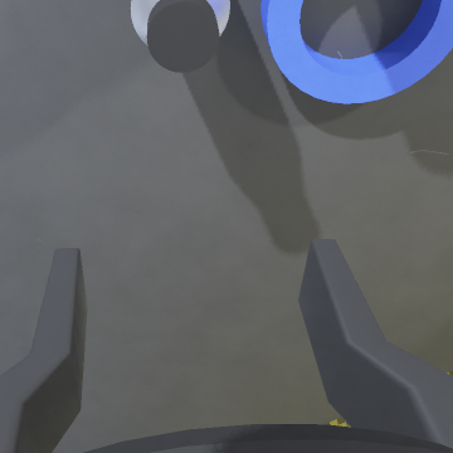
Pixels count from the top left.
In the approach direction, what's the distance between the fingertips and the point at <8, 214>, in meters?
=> 0.26 m.
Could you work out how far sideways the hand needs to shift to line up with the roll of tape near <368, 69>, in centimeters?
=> 13 cm to the right.
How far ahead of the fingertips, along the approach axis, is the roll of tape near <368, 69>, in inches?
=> 9 in.
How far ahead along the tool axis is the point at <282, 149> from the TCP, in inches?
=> 10 in.
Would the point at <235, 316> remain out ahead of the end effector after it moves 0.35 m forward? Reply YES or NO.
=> NO.
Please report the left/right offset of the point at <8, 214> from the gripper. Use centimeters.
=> 11 cm to the left.
